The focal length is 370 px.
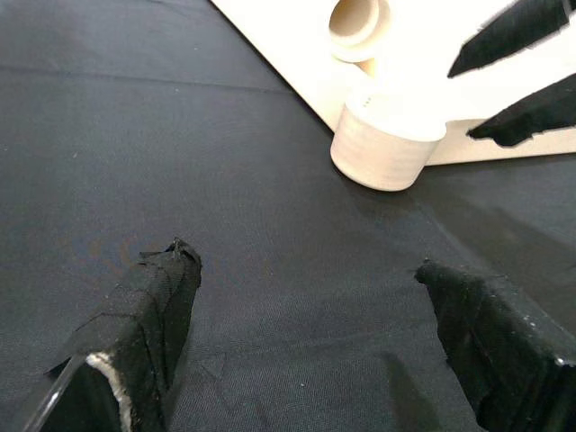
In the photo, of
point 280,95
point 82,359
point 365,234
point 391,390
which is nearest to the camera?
point 82,359

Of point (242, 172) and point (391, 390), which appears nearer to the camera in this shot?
point (391, 390)

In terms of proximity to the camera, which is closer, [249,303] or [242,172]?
[249,303]

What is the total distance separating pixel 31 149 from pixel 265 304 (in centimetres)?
15.5

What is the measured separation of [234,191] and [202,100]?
109mm

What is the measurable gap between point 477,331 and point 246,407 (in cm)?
8.7

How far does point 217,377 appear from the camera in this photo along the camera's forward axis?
0.440ft

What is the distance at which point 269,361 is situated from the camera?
145 mm

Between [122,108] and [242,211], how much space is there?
0.12m

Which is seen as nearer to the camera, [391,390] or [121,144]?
[391,390]

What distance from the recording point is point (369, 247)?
20.7 centimetres

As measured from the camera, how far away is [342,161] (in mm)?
245

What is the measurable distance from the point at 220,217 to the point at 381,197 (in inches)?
4.29

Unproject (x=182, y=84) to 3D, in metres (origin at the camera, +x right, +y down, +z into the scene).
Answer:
(-0.088, -0.106, 0.298)

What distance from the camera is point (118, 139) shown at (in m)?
0.23

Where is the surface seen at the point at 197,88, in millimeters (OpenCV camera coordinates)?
(-76, -102, 298)

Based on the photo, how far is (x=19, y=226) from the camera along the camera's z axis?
16.2 centimetres

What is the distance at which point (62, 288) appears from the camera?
0.15 meters

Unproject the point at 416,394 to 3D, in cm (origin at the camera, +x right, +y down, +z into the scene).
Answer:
(5.1, 7.3, 14.8)

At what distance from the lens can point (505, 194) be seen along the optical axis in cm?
28.7

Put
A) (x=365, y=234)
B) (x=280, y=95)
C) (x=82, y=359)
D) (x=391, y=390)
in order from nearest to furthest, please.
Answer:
1. (x=82, y=359)
2. (x=391, y=390)
3. (x=365, y=234)
4. (x=280, y=95)

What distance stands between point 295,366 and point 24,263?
0.12m

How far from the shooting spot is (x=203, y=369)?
5.31 inches
